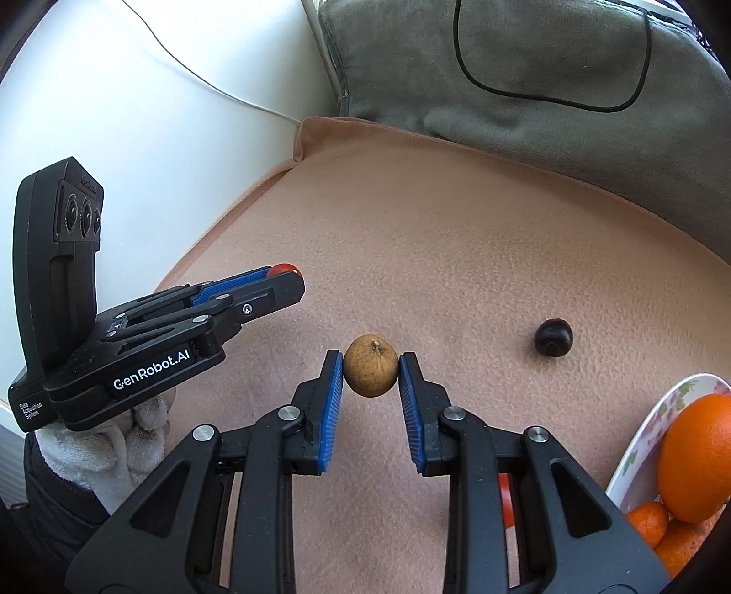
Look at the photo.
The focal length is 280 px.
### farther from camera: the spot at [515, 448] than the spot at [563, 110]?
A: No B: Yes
A

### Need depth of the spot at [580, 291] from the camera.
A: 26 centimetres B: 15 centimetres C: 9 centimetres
B

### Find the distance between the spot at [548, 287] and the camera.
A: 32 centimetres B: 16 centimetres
B

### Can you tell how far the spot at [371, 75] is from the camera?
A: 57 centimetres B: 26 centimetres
B

